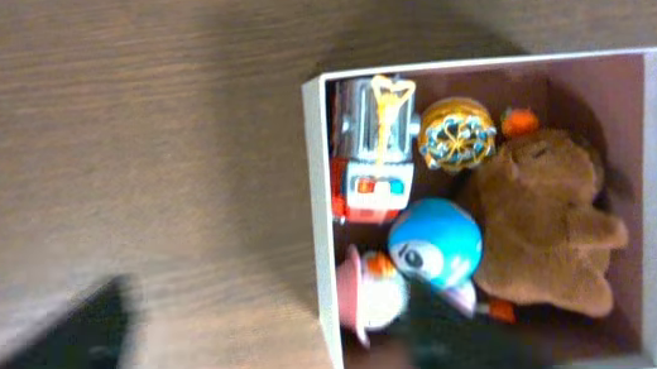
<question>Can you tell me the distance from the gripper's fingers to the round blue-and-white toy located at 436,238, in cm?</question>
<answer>About 19.7 cm from the round blue-and-white toy located at 436,238.</answer>
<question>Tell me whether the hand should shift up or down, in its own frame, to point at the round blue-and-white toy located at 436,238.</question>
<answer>For pointing at the round blue-and-white toy located at 436,238, the required vertical shift in the tool frame is down.</answer>
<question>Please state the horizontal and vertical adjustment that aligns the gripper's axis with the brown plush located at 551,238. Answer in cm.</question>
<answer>Aligning the claw with the brown plush located at 551,238 in the end effector's frame takes 16.9 cm right and 8.4 cm down.</answer>
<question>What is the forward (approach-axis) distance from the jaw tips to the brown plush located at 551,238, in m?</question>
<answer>0.126 m more.</answer>
